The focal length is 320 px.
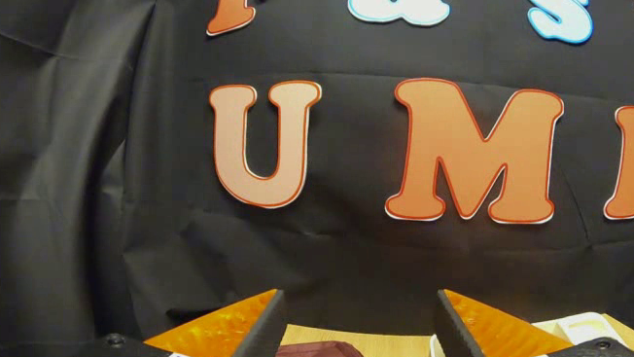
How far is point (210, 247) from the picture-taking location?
2.668ft

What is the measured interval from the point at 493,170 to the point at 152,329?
99.0 cm

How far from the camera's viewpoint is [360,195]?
2.211ft

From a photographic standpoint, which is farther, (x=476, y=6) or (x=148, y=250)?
(x=148, y=250)

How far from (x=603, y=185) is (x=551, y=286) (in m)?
0.313

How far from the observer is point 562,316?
0.574m

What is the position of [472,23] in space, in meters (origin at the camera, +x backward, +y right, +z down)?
(-0.562, 0.346, -0.398)

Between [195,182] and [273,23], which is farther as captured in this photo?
[195,182]

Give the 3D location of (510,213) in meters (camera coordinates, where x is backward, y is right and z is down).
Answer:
(-0.575, 0.413, 0.096)

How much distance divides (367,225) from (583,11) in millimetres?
842

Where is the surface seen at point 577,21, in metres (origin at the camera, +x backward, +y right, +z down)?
(-0.467, 0.630, -0.428)

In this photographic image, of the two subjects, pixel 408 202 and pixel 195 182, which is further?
pixel 195 182

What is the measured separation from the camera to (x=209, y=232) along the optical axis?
809 mm

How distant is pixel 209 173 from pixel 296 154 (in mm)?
267

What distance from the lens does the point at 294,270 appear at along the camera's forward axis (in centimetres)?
75.7

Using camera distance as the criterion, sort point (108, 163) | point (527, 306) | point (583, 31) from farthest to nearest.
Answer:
point (108, 163), point (527, 306), point (583, 31)

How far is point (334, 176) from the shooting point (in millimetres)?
686

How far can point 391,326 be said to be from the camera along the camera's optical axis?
732 millimetres

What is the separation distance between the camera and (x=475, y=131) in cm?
57.7

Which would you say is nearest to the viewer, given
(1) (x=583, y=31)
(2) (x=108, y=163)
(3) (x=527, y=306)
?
(1) (x=583, y=31)

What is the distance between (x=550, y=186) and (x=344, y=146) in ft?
1.574

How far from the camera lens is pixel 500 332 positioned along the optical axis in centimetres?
9.2

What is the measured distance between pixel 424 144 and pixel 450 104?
0.111 meters
